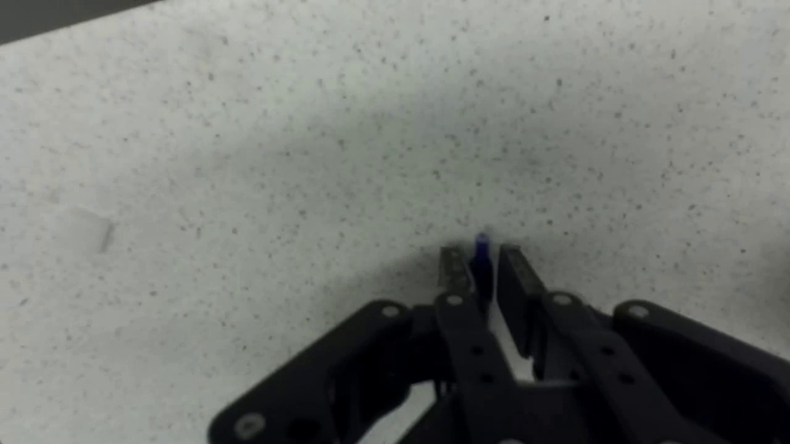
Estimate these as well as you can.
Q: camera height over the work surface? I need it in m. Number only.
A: 0.158
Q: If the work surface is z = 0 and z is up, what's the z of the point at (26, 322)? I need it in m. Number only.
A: 0.000
